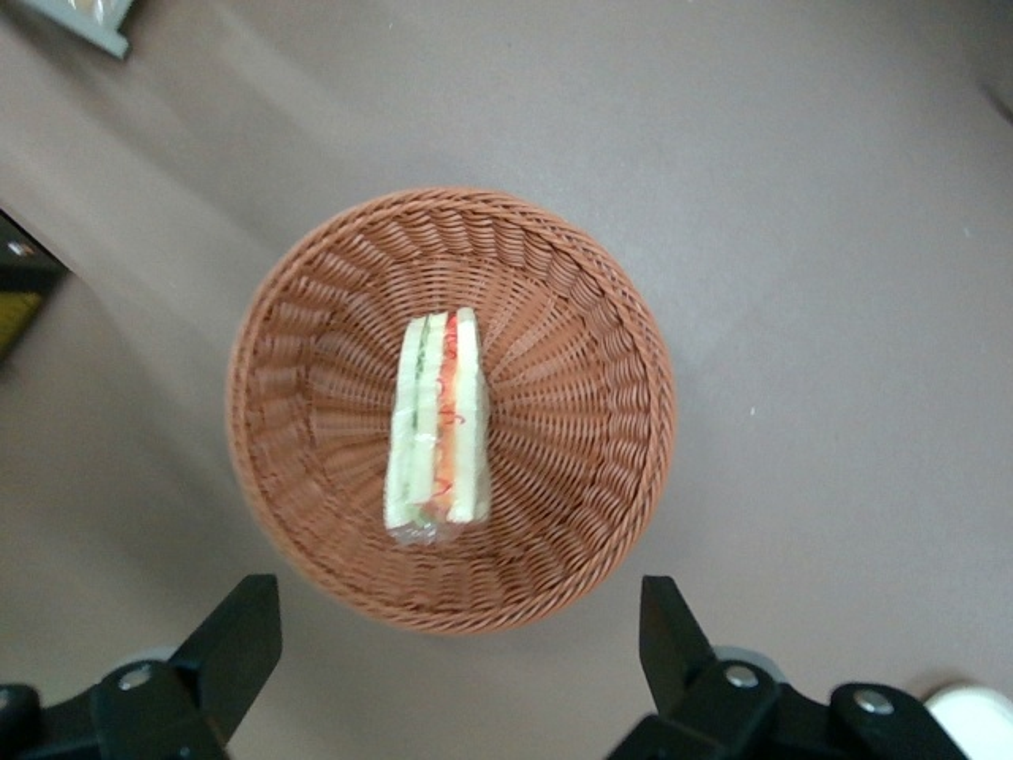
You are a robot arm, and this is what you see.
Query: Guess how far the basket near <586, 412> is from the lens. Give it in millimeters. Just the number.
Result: 428
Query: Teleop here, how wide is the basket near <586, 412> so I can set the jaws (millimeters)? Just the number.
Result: 289
